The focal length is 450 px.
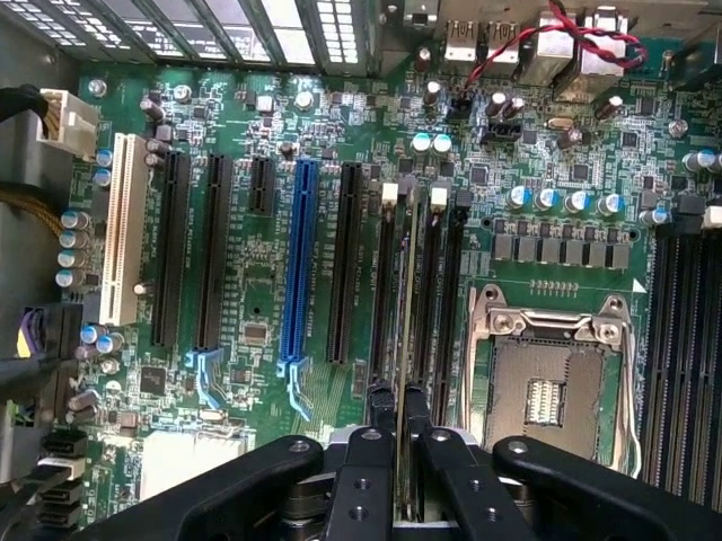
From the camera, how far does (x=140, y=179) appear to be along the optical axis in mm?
200

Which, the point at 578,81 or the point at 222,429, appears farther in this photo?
the point at 222,429

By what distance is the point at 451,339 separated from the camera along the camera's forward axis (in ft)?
0.645

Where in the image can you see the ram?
(405, 327)

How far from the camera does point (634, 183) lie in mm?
199

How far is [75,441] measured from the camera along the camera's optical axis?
8.01 inches

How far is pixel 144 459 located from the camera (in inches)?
7.77

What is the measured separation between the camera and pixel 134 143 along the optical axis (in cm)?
19.4

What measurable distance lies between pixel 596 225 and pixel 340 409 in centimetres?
14.4

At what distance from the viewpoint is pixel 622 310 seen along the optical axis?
198mm

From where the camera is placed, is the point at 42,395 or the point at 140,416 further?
the point at 140,416

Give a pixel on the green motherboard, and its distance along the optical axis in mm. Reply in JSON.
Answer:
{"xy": [258, 327], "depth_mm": 206}

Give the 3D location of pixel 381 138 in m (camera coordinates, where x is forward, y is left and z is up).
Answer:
(0.205, -0.010, 0.063)

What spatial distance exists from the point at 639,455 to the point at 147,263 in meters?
0.240

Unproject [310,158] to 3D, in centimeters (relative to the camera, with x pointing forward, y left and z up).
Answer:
(20.6, 2.3, 5.4)

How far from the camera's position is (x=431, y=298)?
0.647 feet

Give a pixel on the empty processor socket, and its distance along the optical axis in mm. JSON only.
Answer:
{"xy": [547, 383], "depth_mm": 199}

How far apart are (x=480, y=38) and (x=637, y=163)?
0.091 meters

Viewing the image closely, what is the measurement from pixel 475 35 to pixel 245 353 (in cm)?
17.3
